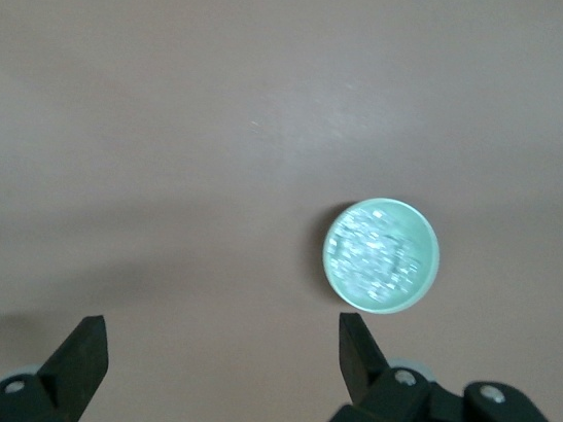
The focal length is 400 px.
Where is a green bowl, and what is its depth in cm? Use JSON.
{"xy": [428, 237], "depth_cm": 47.1}
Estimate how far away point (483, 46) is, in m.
0.514
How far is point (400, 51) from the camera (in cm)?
50.9
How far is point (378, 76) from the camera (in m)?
0.508
